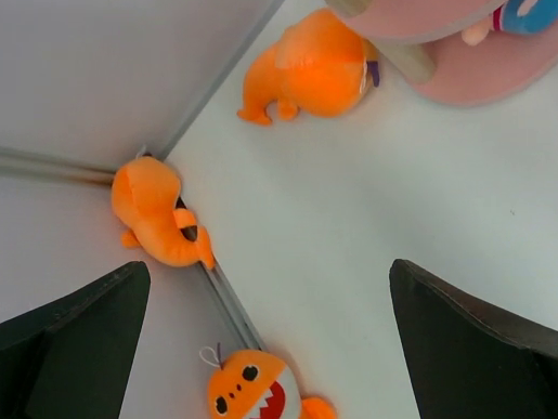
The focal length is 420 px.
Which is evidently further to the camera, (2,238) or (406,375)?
(2,238)

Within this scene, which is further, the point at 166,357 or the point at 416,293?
the point at 166,357

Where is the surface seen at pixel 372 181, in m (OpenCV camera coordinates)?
(0.112, -0.034, 0.518)

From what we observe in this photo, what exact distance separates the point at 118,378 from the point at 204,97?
2.046 ft

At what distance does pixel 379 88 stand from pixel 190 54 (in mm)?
291

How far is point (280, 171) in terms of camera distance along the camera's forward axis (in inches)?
23.50

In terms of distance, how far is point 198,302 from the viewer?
2.182 feet

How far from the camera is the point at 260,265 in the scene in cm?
60.5

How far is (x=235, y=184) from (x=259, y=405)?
311mm

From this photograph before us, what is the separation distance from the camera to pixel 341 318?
1.727 feet

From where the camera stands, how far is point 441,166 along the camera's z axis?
0.473m

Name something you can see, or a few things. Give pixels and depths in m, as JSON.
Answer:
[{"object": "tabletop", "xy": [432, 205], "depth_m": 0.475}]

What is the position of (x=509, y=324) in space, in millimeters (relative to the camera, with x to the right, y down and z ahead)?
(47, 24, 88)

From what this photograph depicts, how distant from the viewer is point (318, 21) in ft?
1.564

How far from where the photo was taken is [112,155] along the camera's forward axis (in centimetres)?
70.2

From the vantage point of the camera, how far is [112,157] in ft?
2.308

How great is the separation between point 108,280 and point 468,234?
0.416m

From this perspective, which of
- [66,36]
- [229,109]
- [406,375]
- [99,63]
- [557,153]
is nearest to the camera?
[557,153]
